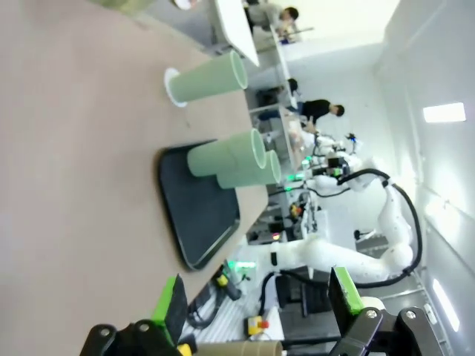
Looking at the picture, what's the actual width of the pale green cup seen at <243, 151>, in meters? I'd say 0.07 m.
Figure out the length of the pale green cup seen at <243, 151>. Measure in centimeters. Looks like 17 cm.
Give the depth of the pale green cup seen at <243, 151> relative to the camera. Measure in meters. The camera is 0.54 m from the pale green cup seen at <243, 151>.
